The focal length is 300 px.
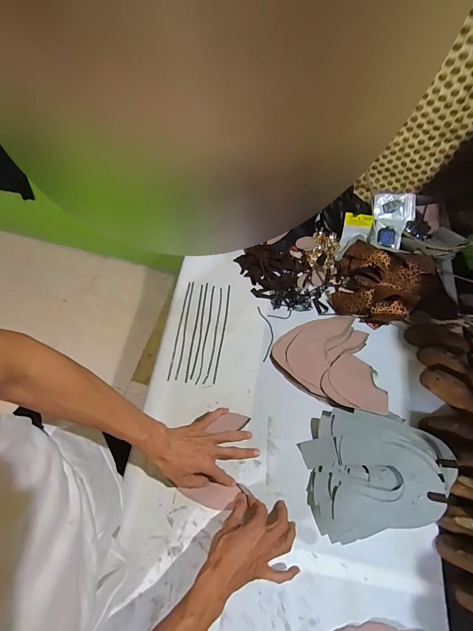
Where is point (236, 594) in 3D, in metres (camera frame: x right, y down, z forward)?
(0.000, 0.460, 0.497)

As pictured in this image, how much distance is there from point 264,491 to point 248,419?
129mm

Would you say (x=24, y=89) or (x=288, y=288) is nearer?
(x=288, y=288)

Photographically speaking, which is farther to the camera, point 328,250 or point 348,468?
point 328,250

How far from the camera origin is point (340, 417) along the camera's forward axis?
588 millimetres

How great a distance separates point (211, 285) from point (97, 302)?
1.11 metres

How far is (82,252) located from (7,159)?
0.51m

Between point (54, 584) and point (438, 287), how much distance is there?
0.82 m

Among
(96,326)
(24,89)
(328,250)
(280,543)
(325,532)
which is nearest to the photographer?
(280,543)

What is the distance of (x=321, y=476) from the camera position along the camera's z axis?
1.817ft

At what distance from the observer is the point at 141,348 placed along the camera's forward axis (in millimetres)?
1561

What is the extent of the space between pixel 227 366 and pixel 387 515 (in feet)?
1.24

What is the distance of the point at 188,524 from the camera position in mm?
531

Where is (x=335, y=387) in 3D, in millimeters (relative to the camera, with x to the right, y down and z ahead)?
(206, 150, 627)

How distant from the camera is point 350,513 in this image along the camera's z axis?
20.17 inches

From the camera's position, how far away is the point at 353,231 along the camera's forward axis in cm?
74.7

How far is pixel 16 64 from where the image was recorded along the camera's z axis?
3.003ft

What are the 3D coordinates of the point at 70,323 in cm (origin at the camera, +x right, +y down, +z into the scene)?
(-85.6, 4.1, 155.8)

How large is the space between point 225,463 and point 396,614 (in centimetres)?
35.8

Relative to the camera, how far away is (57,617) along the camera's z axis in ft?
0.88

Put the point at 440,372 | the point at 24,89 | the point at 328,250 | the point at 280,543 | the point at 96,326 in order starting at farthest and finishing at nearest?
the point at 96,326 → the point at 24,89 → the point at 328,250 → the point at 440,372 → the point at 280,543

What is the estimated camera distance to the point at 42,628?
24.6cm
